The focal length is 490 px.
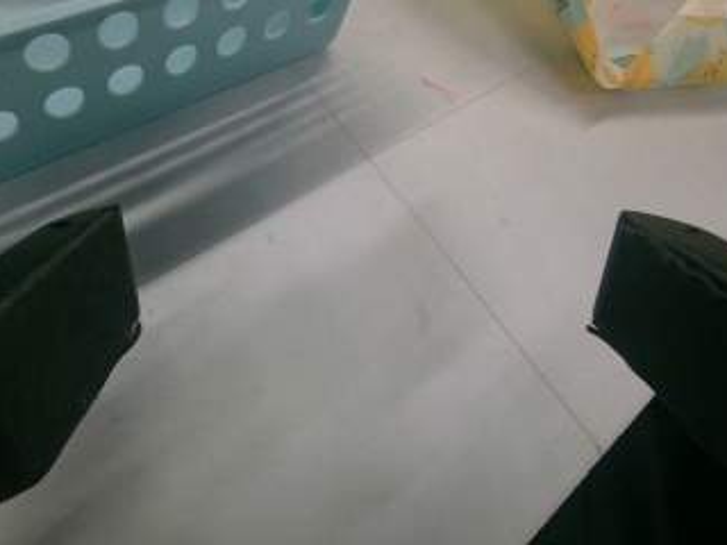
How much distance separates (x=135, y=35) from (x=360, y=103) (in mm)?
77

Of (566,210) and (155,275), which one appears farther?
(566,210)

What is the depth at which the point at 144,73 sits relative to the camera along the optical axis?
116 millimetres

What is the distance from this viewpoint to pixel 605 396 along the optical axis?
149 millimetres

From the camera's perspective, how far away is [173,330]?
0.391 ft

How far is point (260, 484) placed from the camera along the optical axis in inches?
4.42

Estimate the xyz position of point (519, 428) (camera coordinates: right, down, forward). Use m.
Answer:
(0.042, 0.042, 0.136)

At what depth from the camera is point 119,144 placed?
0.434ft

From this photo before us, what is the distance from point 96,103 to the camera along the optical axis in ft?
0.377

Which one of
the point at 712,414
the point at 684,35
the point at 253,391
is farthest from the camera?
the point at 684,35

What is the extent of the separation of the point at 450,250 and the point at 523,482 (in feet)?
0.218

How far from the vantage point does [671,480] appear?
14.2cm

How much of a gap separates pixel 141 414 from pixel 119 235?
5.1 centimetres

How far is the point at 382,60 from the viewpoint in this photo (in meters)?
0.173

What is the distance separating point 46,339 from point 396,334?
0.295 ft

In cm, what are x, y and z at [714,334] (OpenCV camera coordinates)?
(4.7, 0.8, 6.8)

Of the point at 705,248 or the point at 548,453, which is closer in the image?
the point at 705,248

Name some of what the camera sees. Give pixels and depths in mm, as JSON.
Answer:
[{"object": "basket", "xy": [55, 78], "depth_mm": 99}]
